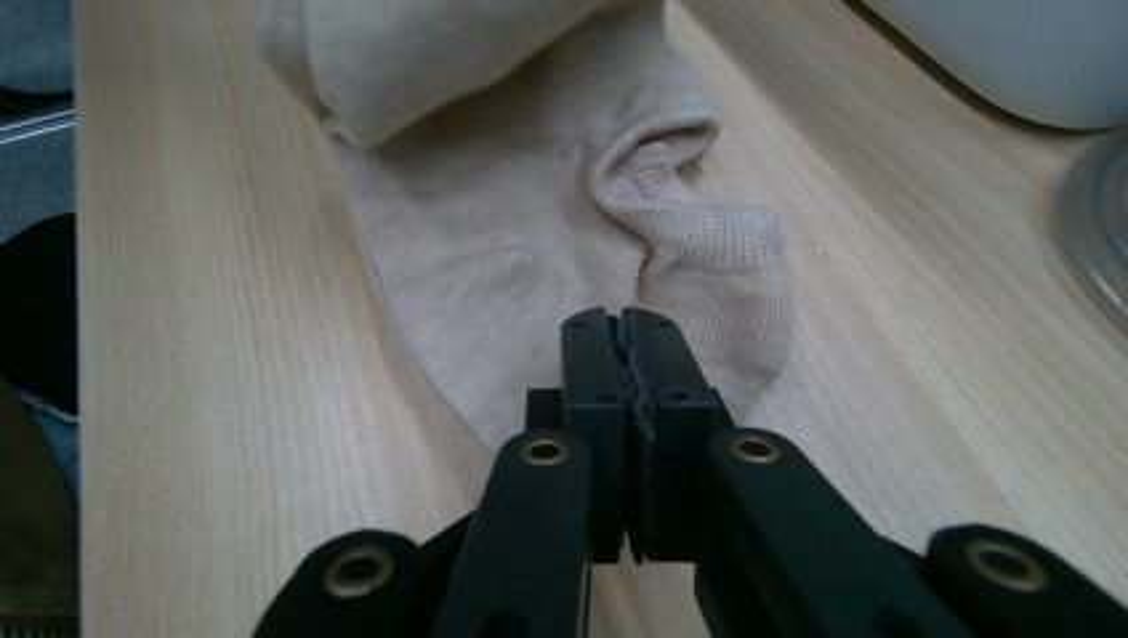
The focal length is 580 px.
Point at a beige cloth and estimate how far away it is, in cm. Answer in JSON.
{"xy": [514, 112], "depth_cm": 13.7}
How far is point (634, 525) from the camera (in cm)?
7.2
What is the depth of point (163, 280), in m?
0.132
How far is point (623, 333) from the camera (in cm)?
8.9
